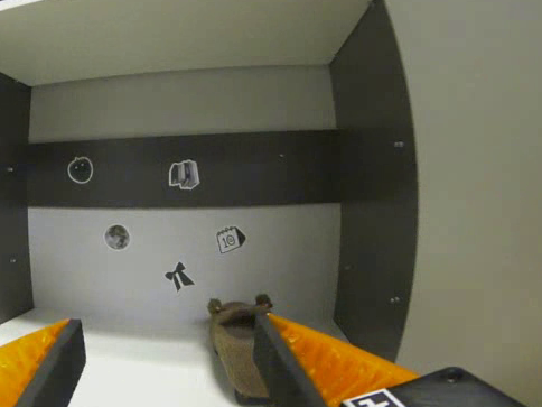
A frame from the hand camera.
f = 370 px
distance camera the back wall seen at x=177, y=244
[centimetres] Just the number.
51

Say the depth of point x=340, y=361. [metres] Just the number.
0.11

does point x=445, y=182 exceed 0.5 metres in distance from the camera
No.

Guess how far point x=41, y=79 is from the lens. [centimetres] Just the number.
45

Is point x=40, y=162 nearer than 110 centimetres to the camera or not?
Yes.

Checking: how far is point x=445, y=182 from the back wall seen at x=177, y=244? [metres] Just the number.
0.39

